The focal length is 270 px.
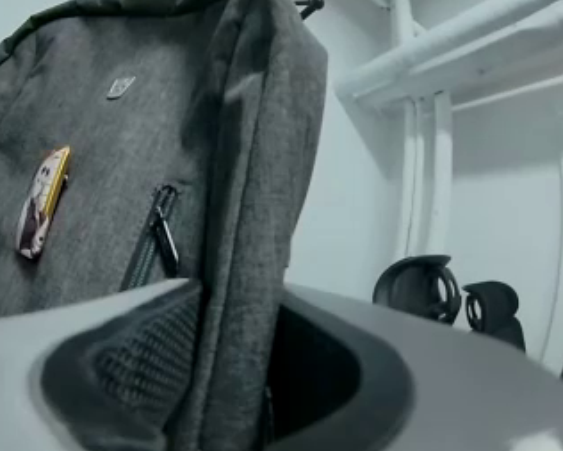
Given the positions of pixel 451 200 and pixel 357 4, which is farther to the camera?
pixel 357 4

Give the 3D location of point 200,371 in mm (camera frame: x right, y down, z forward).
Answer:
(-28, 55, 97)

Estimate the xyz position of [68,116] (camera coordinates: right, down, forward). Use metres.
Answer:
(-0.137, -0.063, 0.129)

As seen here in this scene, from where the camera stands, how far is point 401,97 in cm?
145.4

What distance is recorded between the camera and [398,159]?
1883mm

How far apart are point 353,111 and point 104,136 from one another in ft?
5.820

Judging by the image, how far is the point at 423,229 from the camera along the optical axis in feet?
4.726

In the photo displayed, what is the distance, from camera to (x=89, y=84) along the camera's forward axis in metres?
0.133

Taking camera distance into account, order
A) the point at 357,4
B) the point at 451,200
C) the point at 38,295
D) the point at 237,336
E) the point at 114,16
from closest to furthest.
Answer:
the point at 237,336 → the point at 38,295 → the point at 114,16 → the point at 451,200 → the point at 357,4

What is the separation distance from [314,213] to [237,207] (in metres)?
1.469

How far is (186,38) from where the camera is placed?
0.133 metres

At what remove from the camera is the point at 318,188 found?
154.7 cm

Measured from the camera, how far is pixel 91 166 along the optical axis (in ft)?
0.412

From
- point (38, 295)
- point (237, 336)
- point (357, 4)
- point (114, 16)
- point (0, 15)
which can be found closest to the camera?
point (237, 336)

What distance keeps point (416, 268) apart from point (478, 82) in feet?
3.826

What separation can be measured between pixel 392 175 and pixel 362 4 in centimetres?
133.4

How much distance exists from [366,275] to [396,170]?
2.534 ft

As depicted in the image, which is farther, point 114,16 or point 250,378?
point 114,16

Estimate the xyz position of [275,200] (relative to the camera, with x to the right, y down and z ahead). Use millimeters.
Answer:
(-2, -9, 102)

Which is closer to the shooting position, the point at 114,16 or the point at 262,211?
the point at 262,211

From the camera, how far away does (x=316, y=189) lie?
1.543 meters

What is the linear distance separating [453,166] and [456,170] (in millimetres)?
30

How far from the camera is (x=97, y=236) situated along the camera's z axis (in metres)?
0.122
